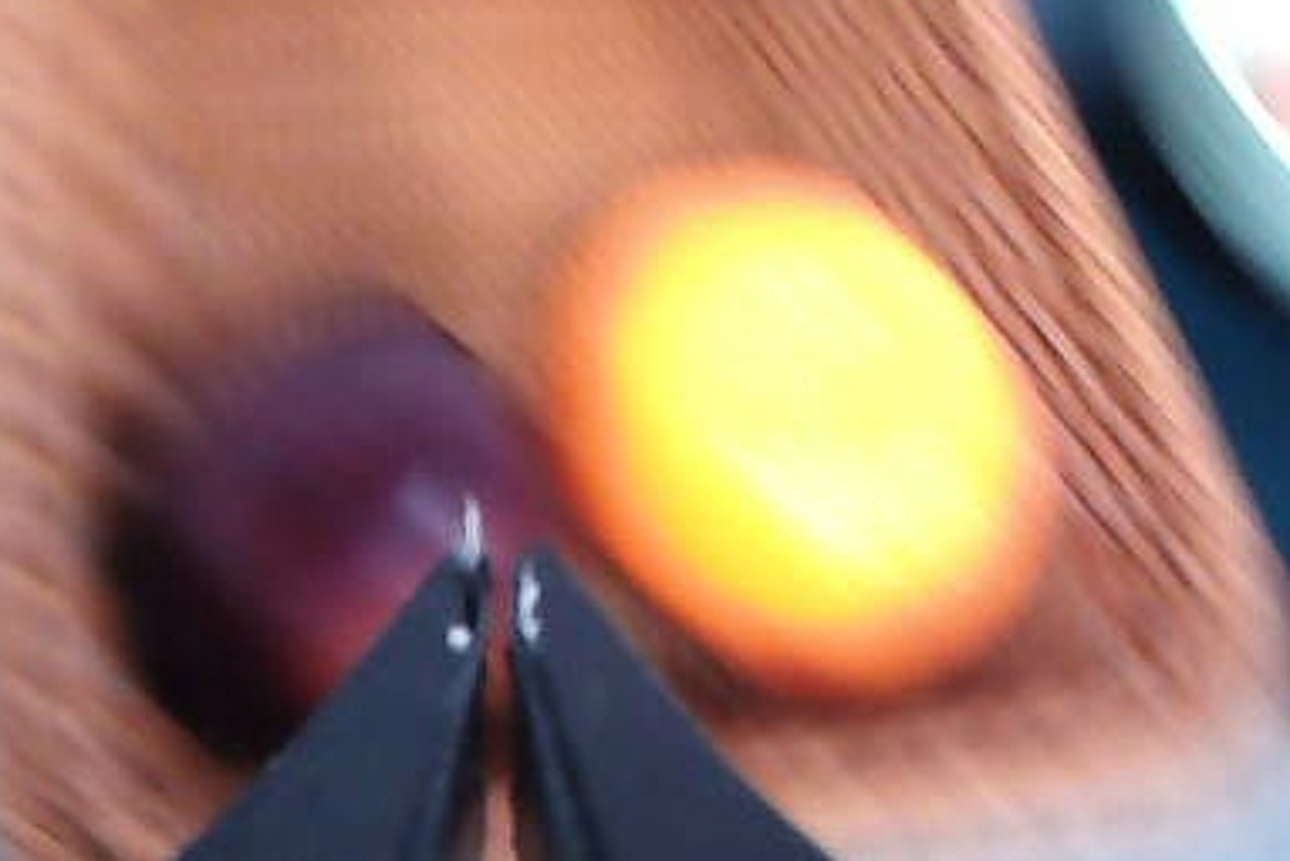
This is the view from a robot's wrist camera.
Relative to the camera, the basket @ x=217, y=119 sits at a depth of 315 millimeters.
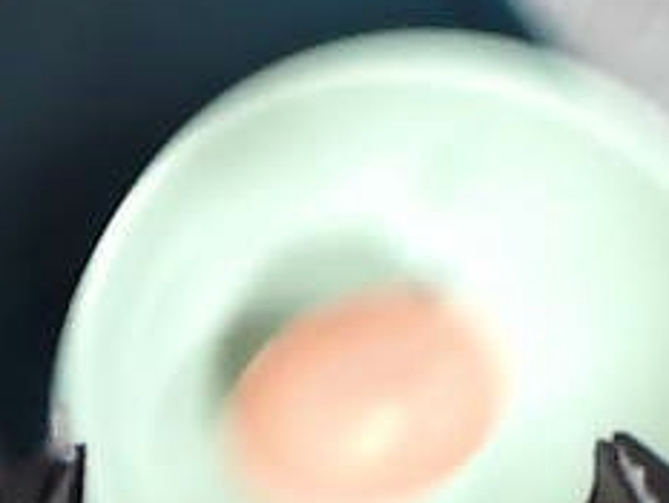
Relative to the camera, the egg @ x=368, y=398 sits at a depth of 288 millimeters.
